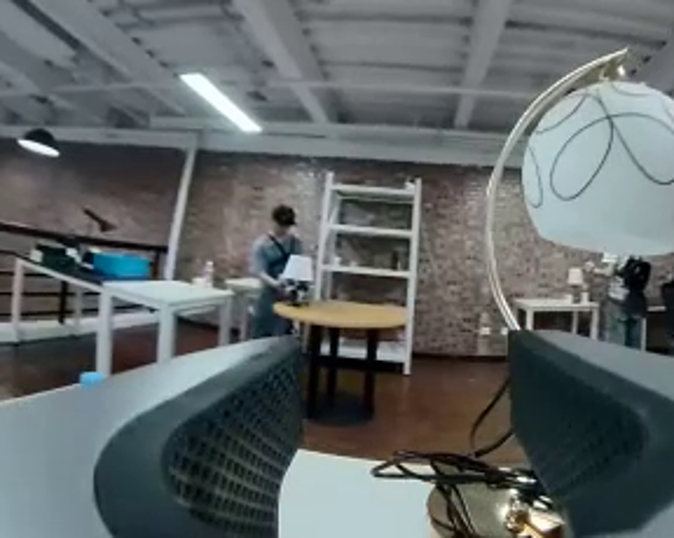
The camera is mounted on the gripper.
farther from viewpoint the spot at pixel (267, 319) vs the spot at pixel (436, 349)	The spot at pixel (436, 349)
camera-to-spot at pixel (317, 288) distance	13.2 ft
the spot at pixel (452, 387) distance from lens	11.2 ft
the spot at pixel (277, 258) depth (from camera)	10.1 ft
